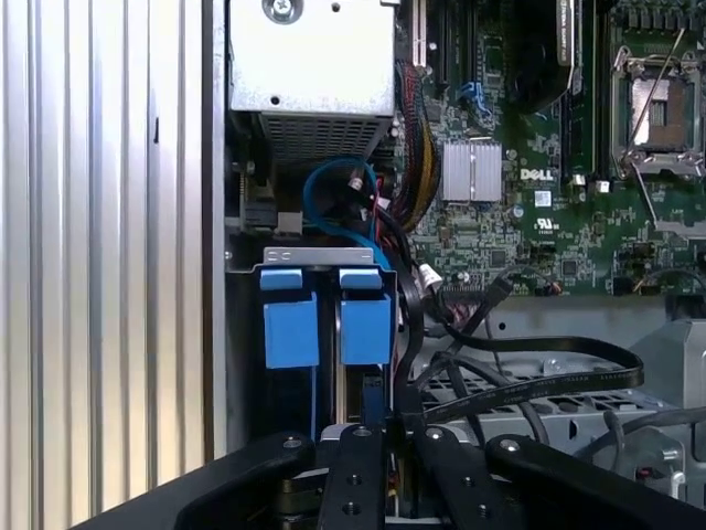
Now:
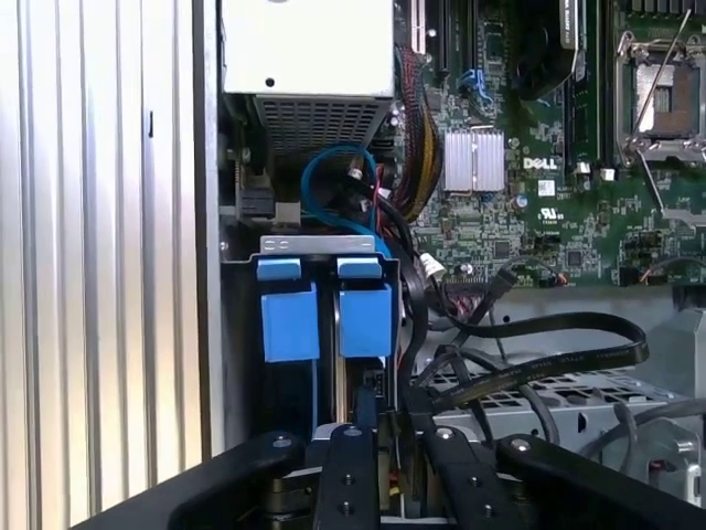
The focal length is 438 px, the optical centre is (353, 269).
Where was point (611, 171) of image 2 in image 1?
[606, 183]
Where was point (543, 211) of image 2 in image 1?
[539, 221]
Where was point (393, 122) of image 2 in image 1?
[393, 132]
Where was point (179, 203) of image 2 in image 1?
[182, 209]
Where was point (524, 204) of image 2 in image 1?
[520, 214]
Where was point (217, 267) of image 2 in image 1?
[222, 277]
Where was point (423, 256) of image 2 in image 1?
[422, 267]
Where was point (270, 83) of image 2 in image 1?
[276, 101]
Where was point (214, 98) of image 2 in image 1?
[221, 116]
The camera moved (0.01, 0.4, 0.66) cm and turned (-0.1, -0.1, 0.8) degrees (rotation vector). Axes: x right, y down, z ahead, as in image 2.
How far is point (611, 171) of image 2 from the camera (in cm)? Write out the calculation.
Same point in image 1: (606, 183)
Lens distortion: small
Without the rotation = (606, 183) rotated by (0.1, 0.1, -0.8) degrees = (606, 179)
Parallax in y = 179 - 171 = 8 px, too small to triangulate
Depth by eye: about 30.7 cm
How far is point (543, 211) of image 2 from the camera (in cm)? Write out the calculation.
Same point in image 1: (539, 221)
Lens distortion: small
Without the rotation = (539, 221) rotated by (0.1, 0.1, -0.8) degrees = (539, 218)
Parallax in y = 218 - 211 = 7 px, too small to triangulate
Depth by eye: about 32.1 cm
